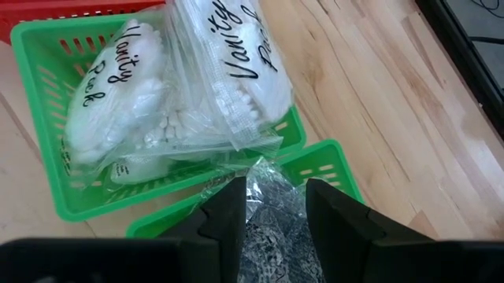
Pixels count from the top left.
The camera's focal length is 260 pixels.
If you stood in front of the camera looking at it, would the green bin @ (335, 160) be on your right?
no
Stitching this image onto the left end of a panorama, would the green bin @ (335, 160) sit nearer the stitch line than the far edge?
yes
